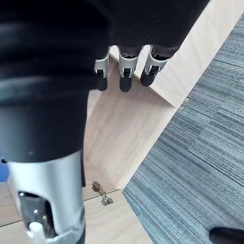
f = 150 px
The spot at <231, 100> appears at a camera distance of 22.3 inches.
In this image, the depth of the spot at <191, 29> is roughly 16.2 inches.
The distance from the camera to the spot at <138, 206> is 26.0 inches.
The distance between the lens and the spot at <139, 224> is 22.6 inches.
